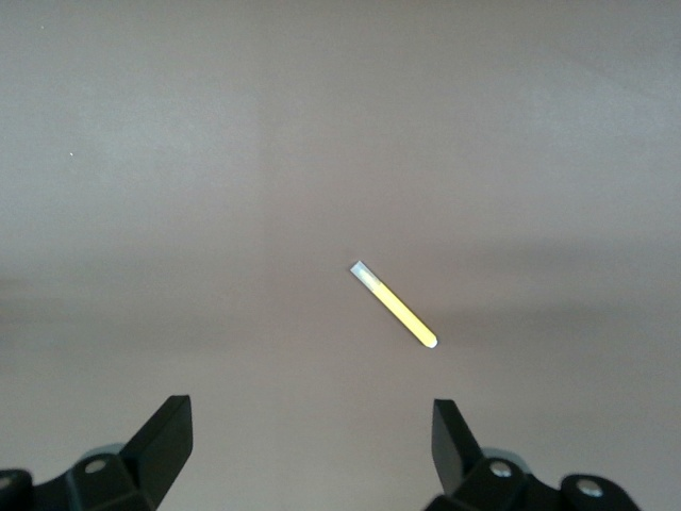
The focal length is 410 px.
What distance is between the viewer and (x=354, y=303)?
1.580 ft

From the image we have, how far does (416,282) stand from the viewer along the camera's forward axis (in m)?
0.473

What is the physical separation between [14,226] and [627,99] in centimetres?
70.0

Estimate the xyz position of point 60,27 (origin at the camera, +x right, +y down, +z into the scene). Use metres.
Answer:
(-0.303, -0.246, 0.437)

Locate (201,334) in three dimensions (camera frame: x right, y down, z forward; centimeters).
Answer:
(-17.1, 9.4, 49.8)

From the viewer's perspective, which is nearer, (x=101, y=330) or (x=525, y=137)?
(x=525, y=137)

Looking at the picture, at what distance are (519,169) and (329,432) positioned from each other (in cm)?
38.5

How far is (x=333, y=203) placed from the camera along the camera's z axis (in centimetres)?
46.0

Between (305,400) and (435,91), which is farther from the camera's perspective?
(305,400)

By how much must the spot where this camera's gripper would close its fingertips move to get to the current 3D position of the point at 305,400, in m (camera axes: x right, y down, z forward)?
(-0.035, 0.118, 0.345)

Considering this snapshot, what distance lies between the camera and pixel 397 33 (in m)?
0.424

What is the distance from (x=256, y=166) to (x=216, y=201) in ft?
0.202

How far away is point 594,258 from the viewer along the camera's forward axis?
459mm

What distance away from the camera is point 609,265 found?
45.9cm

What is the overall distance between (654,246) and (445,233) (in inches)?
9.17

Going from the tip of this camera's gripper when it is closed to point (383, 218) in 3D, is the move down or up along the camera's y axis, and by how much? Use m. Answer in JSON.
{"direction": "up", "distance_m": 0.103}

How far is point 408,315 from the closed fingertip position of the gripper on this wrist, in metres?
0.323

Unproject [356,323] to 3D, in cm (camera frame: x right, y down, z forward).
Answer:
(1.6, 7.8, 48.6)

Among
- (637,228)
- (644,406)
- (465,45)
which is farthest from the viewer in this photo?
(644,406)

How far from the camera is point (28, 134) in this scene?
461mm

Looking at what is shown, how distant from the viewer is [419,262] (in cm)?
46.9

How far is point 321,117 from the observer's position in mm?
443

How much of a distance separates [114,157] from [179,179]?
0.078 metres

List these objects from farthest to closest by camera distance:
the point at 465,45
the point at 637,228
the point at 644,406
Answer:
the point at 644,406, the point at 637,228, the point at 465,45

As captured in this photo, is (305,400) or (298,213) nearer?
(298,213)

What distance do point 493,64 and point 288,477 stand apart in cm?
54.6

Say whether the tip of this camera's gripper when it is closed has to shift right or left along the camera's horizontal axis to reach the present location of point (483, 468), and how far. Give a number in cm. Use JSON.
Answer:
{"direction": "right", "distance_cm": 4.7}
